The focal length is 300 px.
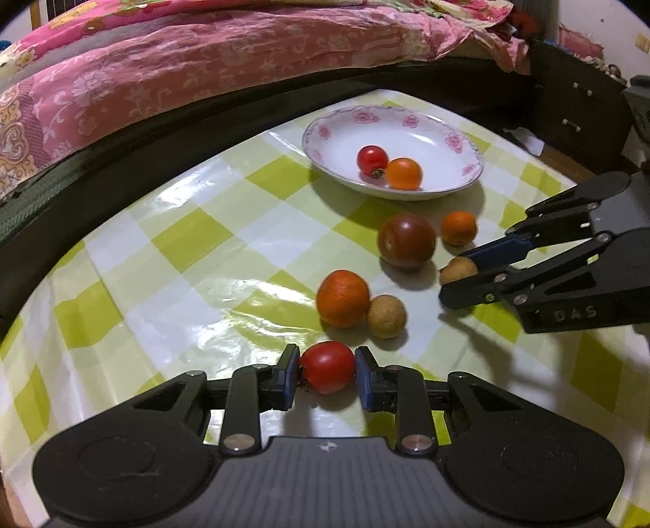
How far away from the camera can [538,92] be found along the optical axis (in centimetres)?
90.2

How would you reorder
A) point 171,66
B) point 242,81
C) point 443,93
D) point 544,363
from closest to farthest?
point 544,363 < point 171,66 < point 242,81 < point 443,93

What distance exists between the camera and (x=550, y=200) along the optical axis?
0.16 metres

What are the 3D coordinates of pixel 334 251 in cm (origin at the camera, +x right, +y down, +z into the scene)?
(0.6, -2.2, 22.7)

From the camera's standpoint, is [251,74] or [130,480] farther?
[251,74]

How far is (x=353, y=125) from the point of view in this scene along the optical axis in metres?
0.32

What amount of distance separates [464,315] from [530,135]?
1.40 meters

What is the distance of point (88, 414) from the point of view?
0.12 meters

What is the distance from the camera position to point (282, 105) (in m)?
0.33

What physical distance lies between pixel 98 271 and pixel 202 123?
0.612 ft

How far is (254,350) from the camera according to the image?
0.18 metres

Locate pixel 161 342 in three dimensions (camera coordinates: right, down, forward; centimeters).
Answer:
(-10.9, 4.0, 17.4)

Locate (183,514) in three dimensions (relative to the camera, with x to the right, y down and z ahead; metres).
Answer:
(-0.025, 0.041, 0.036)

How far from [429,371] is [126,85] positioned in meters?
0.35

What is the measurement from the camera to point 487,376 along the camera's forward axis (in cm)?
16.5

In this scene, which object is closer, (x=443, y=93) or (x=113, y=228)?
(x=113, y=228)

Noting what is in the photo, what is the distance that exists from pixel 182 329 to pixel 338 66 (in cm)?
39.0

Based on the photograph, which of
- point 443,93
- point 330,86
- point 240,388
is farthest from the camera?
point 443,93

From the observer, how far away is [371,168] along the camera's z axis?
0.854 ft

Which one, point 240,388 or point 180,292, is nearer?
point 240,388

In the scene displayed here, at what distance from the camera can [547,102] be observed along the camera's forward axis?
898 millimetres

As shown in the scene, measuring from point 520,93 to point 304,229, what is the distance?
140.9 centimetres

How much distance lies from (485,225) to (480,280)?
0.12 meters
